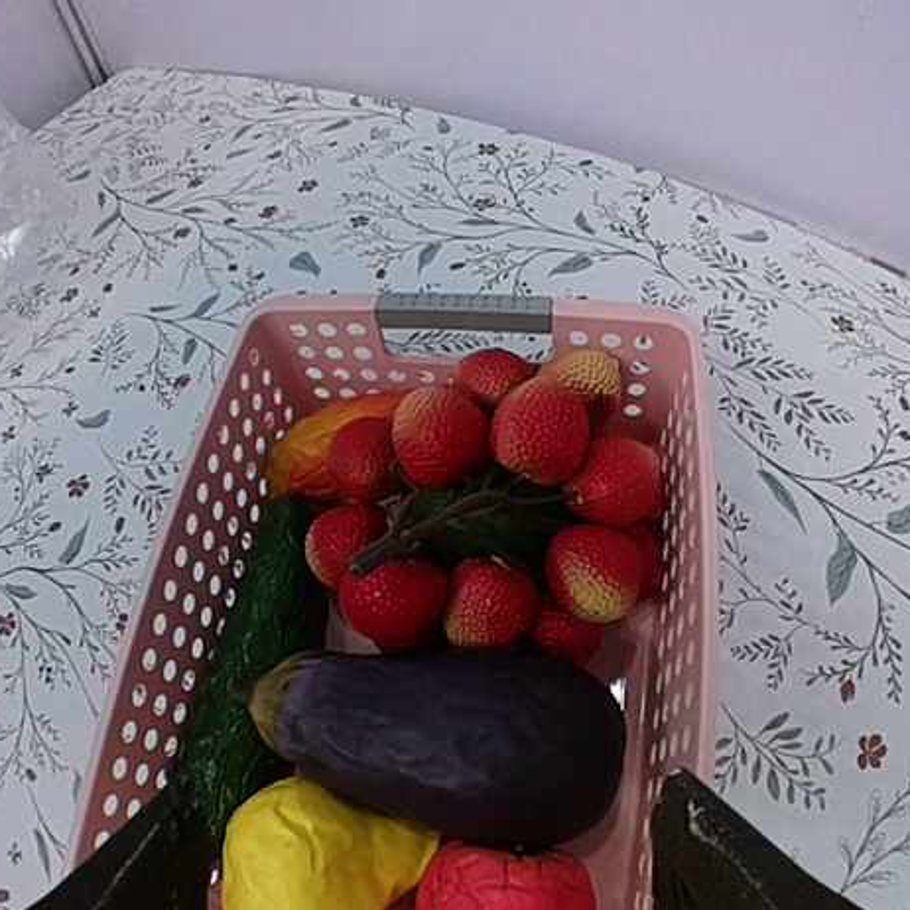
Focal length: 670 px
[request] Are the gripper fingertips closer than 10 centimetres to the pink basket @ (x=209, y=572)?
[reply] No.
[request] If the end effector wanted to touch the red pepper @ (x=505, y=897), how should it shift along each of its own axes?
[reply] Right by 2.6 centimetres; down by 11.4 centimetres; forward by 4.5 centimetres.
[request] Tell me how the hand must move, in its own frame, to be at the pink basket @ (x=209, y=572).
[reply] Left by 9.2 centimetres; down by 7.3 centimetres; forward by 17.3 centimetres.
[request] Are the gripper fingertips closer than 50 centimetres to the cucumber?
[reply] Yes.
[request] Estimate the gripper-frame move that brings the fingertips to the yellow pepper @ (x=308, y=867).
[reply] Left by 3.8 centimetres; down by 11.5 centimetres; forward by 5.7 centimetres.
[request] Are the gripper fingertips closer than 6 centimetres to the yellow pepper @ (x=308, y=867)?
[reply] No.
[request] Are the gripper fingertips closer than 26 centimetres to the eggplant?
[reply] Yes.
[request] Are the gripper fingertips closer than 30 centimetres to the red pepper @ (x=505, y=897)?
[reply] Yes.
